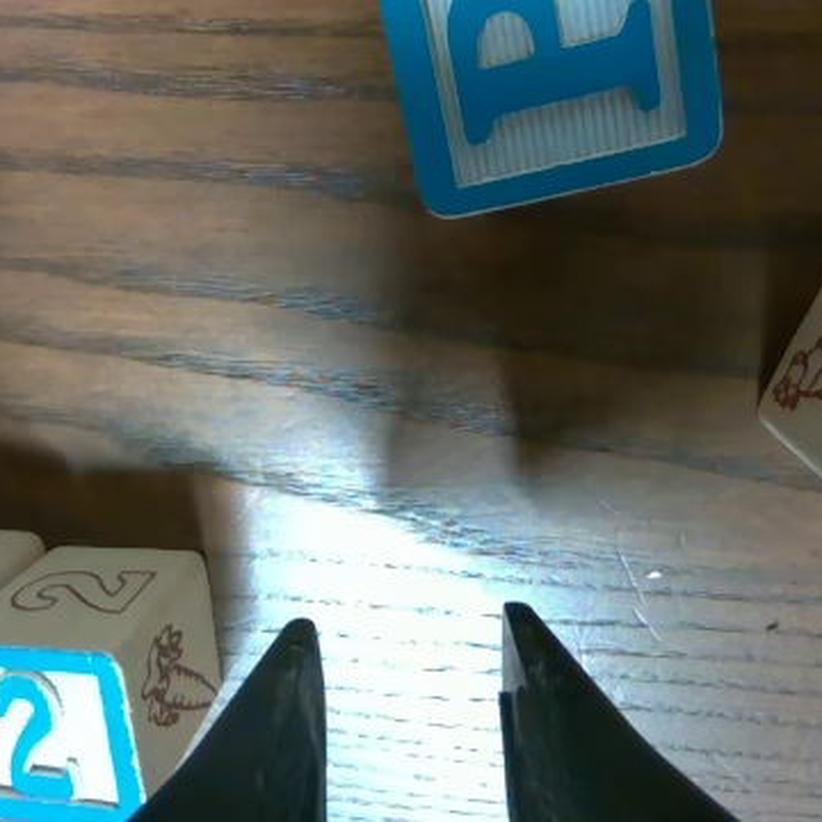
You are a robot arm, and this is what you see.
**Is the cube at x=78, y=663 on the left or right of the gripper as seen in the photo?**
left

